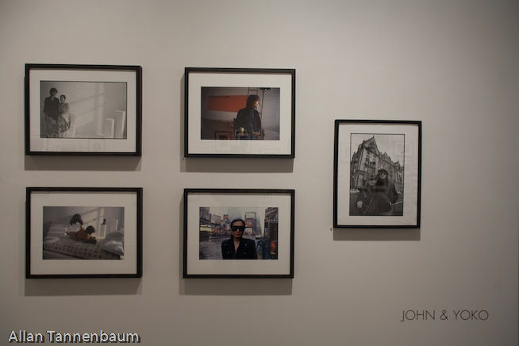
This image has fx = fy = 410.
camera to the framed photograph seen at (82, 109) distance pls
(Unit: m)
2.26 metres.
From the camera, how far is the framed photograph of ornate building seen at (377, 174)? (Unit: m)
2.33 metres.
At what distance from the camera does pixel (380, 250) appear? (Unit: m)
2.36 metres.
how far the framed photograph of ornate building seen at (377, 174) from the framed photograph seen at (82, 109)
(Unit: m)
1.69 metres.
Depth to the framed photograph of man in sunglasses seen at (238, 233), please. (Unit: m)
2.30 metres.
the depth at the framed photograph of man at microphone seen at (240, 113)? (Unit: m)
2.29 metres.
